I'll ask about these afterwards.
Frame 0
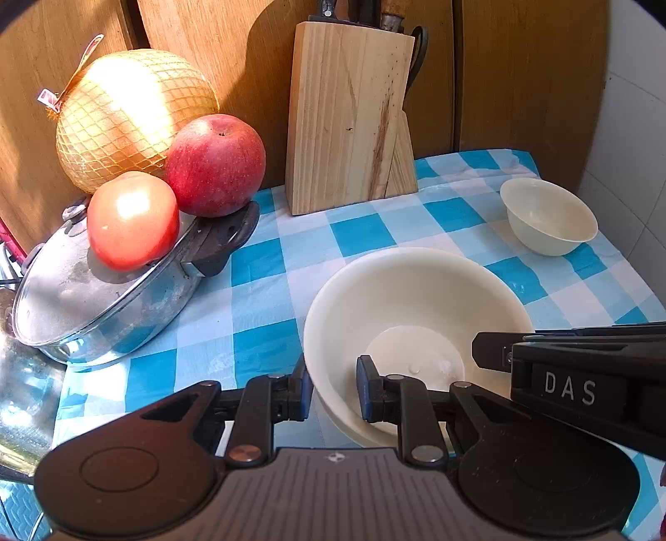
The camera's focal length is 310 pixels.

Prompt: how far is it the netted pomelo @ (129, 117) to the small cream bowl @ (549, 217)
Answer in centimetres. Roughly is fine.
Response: about 42 cm

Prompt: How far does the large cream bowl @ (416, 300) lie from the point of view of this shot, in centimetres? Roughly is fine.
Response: about 18 cm

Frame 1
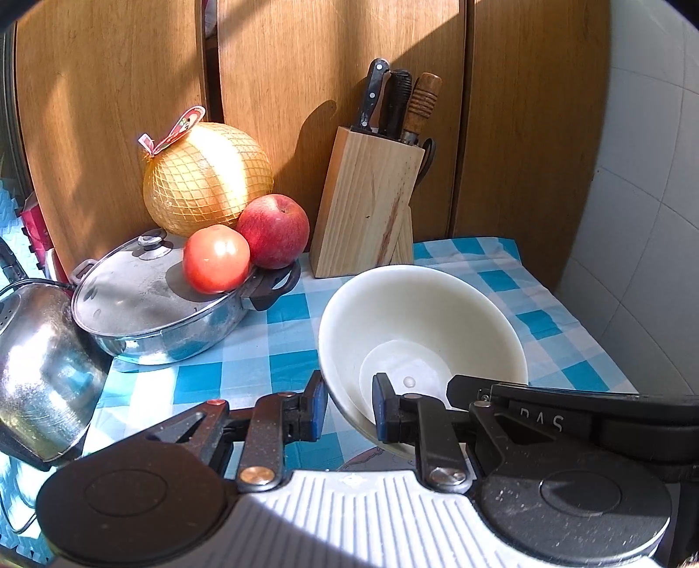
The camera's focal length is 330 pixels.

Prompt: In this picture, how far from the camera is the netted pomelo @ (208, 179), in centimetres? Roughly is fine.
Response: about 29 cm

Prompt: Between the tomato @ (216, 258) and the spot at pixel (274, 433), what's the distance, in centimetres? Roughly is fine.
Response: about 23 cm

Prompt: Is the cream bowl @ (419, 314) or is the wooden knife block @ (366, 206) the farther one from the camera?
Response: the wooden knife block

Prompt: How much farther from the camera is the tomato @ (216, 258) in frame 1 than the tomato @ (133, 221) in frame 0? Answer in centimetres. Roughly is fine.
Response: 12 cm

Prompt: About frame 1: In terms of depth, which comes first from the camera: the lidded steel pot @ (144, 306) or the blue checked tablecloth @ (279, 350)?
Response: the lidded steel pot

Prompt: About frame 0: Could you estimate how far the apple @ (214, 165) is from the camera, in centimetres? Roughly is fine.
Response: about 19 cm

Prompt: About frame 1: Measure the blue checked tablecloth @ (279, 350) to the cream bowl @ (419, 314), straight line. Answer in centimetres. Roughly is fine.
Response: about 21 cm

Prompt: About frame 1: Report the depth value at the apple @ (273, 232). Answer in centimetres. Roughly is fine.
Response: about 32 cm

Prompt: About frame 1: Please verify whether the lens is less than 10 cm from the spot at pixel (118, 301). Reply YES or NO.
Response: NO

